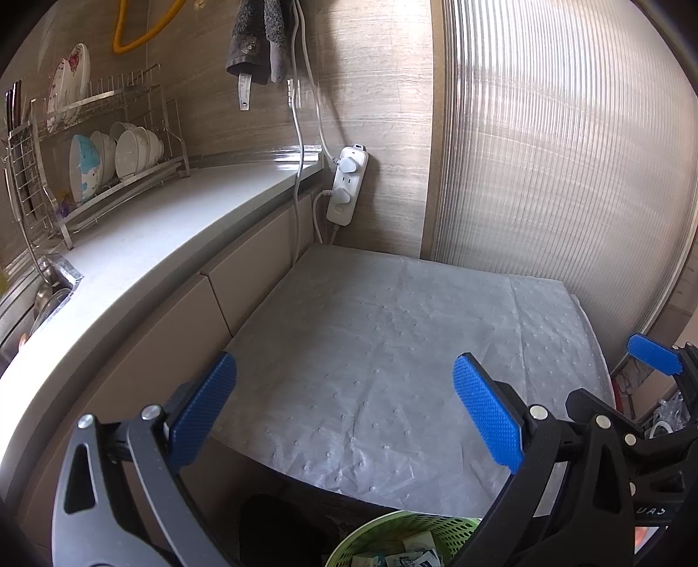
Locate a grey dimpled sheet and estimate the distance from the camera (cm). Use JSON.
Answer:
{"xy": [393, 349], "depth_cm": 32.5}

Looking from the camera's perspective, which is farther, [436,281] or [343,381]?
[436,281]

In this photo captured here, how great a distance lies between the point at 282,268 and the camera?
467mm

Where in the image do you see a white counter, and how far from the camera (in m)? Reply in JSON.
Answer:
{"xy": [145, 244], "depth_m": 0.256}

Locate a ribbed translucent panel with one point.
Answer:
(566, 174)

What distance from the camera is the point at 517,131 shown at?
13.66 inches

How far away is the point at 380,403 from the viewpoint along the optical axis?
26.6cm

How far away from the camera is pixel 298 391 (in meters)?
0.282

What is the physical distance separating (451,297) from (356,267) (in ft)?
0.560

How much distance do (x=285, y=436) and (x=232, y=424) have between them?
0.063m

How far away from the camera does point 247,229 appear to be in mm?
374

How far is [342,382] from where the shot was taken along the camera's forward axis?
0.289 metres

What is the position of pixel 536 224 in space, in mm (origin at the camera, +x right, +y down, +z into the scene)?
(385, -120, 432)

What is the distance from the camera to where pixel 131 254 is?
0.239m

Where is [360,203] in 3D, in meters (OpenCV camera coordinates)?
(0.034, -0.172, 0.554)

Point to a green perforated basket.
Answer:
(393,534)

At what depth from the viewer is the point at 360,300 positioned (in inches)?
15.79

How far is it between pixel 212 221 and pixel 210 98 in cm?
45.8

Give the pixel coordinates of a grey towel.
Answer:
[256,39]

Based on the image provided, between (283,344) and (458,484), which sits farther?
(283,344)

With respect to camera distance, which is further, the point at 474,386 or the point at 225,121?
the point at 225,121

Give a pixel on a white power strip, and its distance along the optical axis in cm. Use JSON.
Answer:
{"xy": [347, 192], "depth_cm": 51.2}

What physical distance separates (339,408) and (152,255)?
0.260 m
